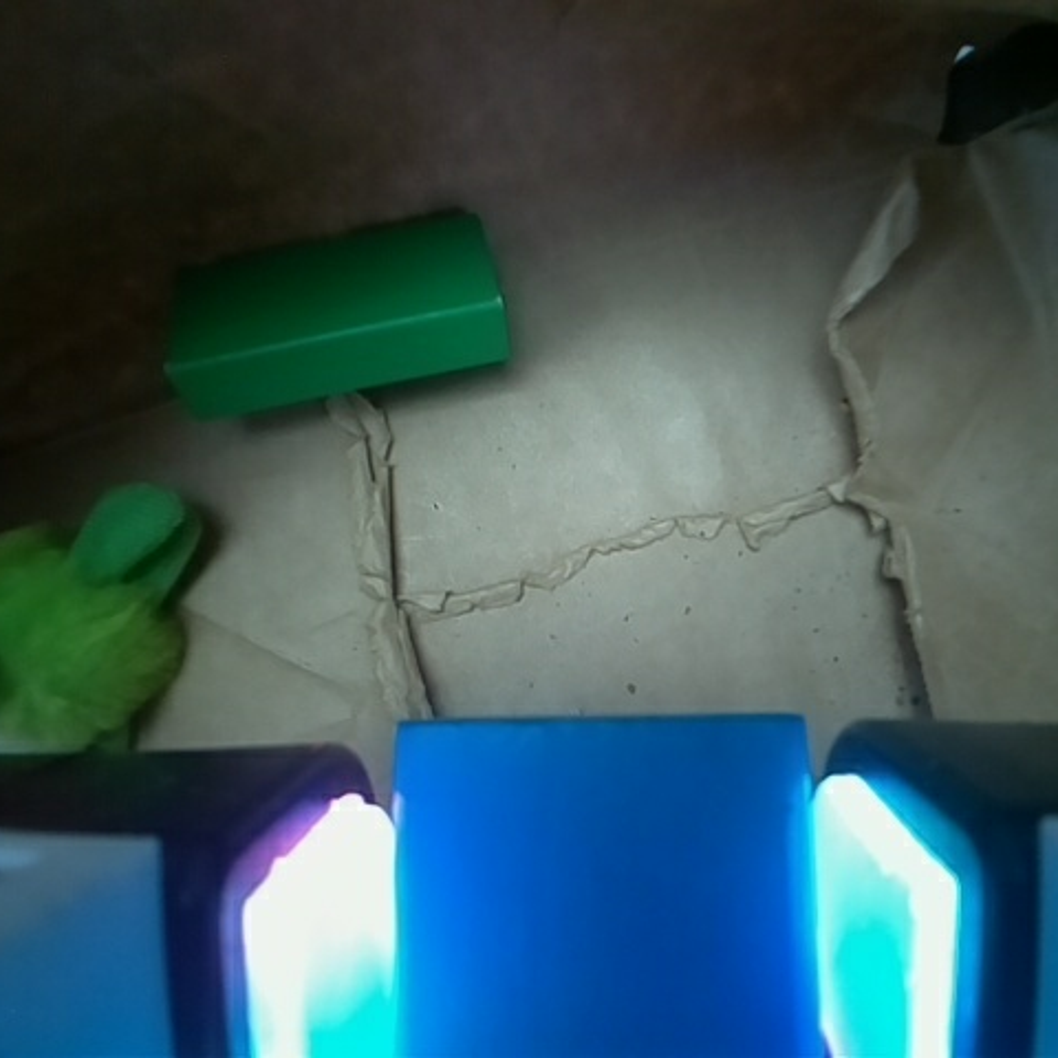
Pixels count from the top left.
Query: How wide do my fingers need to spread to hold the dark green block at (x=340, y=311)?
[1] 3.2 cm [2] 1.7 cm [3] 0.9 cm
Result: 1
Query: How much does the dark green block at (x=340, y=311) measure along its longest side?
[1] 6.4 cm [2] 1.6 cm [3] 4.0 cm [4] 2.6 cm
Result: 1
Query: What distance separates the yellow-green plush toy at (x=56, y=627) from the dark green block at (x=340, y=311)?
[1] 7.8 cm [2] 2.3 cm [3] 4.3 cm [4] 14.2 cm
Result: 1
